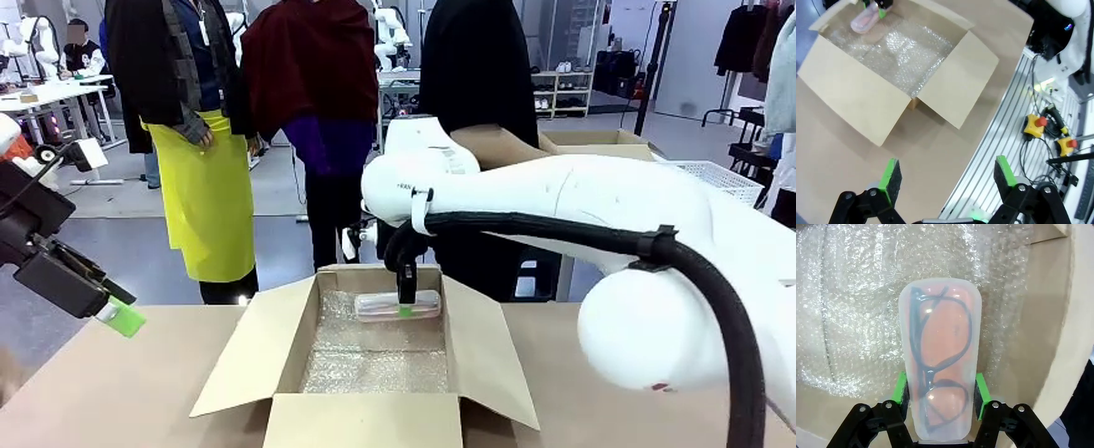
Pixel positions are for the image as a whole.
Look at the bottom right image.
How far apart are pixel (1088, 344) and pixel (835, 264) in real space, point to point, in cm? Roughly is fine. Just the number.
29

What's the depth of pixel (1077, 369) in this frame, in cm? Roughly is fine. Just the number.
12

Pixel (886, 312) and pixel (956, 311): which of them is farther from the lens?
pixel (886, 312)

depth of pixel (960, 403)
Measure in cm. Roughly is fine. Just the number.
13

